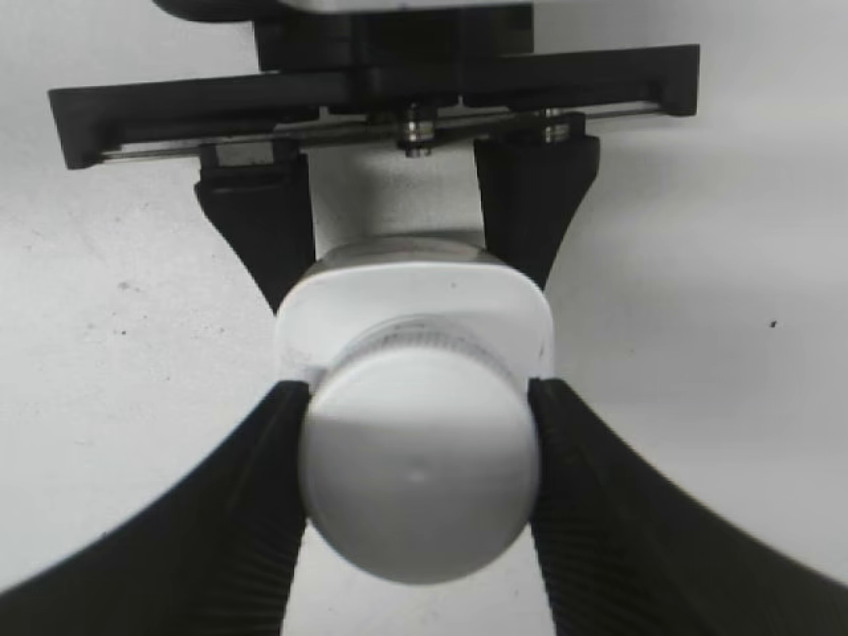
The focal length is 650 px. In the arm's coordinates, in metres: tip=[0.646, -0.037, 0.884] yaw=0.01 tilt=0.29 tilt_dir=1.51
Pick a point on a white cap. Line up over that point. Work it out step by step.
White cap: at (418, 476)
Going straight down, the gripper lands at: (420, 429)
Gap right in the picture ~ -0.002 m
Gap up in the picture ~ 0.002 m
Picture right, in the arm's axes = (cos(yaw), sin(yaw)) = (cos(0.01), sin(0.01)) = (1.000, 0.010)
Picture up, in the arm's axes = (-sin(yaw), cos(yaw)) = (-0.010, 1.000)
Move = gap right * picture right + gap up * picture up = -0.002 * (1.000, 0.010) + 0.002 * (-0.010, 1.000) = (-0.002, 0.002) m
Goal = tip + move = (0.646, -0.037) + (-0.002, 0.002) = (0.644, -0.035) m
Distance to move = sqrt((-0.002)**2 + 0.002**2) = 0.003 m
Lined up before moving (within 0.02 m)? 0.003 < 0.02, so yes
